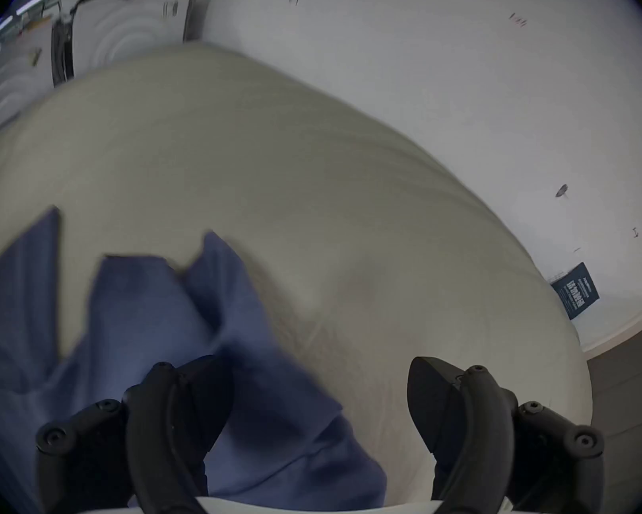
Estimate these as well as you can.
(1) Is the spot at (427, 163) out past 80 cm from the camera? Write 1 for yes and 0 for no.
Solution: 0
(2) The spot at (188, 158) closer than 40 cm to the lens? Write 1 for yes and 0 for no.
Solution: 1
(3) From where the camera sits, does the spot at (464, 144) lie nearer than the spot at (460, 315)? Write 1 for yes and 0 for no.
Solution: 0
(4) Compare the depth of the spot at (509, 226) and the spot at (365, 220); which is closer to the camera?
Solution: The spot at (365, 220)
(5) More than 10 cm between the camera and the spot at (217, 151)? Write 1 for yes and 0 for no.
Solution: 1
(6) Say how far the spot at (365, 220) is from the spot at (509, 226).
Solution: 46.8 cm
